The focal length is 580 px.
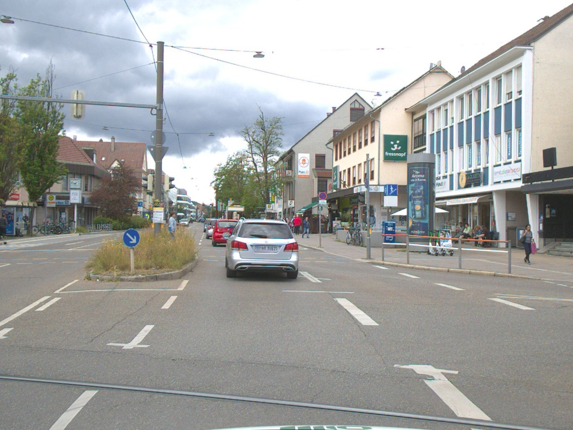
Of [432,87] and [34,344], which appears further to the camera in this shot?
[432,87]

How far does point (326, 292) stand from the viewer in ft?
38.5

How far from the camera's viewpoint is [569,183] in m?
25.3

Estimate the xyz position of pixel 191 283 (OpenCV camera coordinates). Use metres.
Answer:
(-2.10, 1.44, 12.81)

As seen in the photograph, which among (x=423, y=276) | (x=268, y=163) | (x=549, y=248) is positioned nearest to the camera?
(x=423, y=276)

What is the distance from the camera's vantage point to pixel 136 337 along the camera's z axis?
23.1ft

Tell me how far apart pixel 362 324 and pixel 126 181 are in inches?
2878

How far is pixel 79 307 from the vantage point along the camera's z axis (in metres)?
9.37

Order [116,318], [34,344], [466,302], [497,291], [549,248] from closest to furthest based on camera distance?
[34,344] → [116,318] → [466,302] → [497,291] → [549,248]

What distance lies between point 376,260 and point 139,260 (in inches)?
387

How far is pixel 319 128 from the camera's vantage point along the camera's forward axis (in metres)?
75.7

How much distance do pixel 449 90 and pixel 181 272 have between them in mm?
30098

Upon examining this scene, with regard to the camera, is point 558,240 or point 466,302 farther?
point 558,240

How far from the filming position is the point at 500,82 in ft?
109

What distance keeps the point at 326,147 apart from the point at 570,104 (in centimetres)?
4699

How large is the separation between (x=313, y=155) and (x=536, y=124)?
4695 cm

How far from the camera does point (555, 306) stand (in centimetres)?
1023

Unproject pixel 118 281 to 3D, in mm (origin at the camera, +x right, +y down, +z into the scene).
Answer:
(-3639, 1385, 12620)

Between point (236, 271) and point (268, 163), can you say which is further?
point (268, 163)

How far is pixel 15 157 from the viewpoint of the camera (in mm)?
42943

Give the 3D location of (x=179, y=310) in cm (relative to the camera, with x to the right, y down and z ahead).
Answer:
(-167, 142, 912)

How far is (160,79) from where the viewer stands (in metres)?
22.2

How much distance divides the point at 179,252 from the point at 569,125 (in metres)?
23.0
